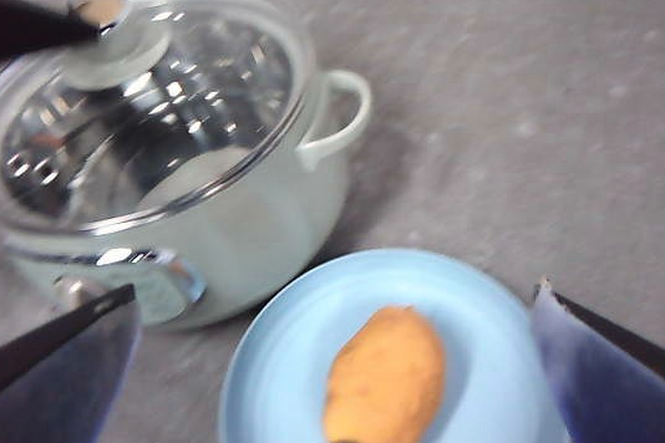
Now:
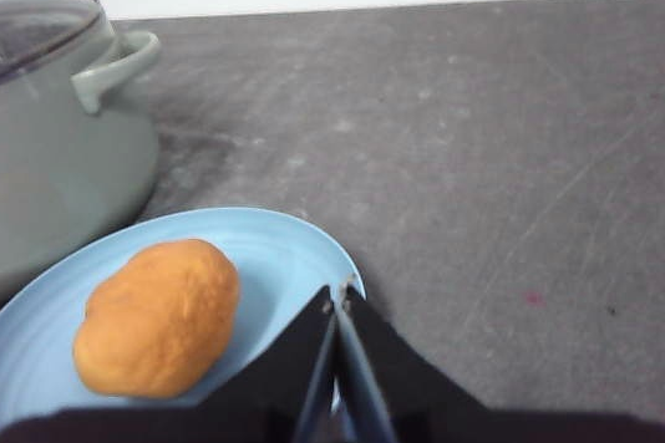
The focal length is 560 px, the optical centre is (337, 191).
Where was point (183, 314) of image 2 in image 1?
[413, 412]
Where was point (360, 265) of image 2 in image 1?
hidden
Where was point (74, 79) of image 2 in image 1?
[298, 149]
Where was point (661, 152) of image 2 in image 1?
out of view
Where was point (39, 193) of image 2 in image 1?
[268, 247]
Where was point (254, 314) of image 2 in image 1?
[451, 371]
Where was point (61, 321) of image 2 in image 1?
[285, 348]
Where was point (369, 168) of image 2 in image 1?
[554, 197]
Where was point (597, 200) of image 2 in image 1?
out of view
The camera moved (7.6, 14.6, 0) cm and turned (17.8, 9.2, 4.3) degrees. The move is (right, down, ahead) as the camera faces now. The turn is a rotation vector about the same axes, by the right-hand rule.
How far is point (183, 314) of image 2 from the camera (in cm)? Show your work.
Same point in image 1: (413, 412)
Lens distortion: small
Without the rotation = (413, 412) rotated by (-17.8, -9.2, -4.3) degrees = (355, 641)
Shift in y = 641 - 314 = 327 px
Pixels from centre = 641 - 191 = 450 px
Depth = (focal length * move down - pixels from centre * move ahead) / shift = (560 * 14.6 - 450 * 0) / 327 = (8176 - 0) / 327 = 8176 / 327 = 25.0 cm
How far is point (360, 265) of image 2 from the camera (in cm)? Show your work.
Same point in image 1: hidden, so can't triangulate
Estimated depth ~ 33.7 cm
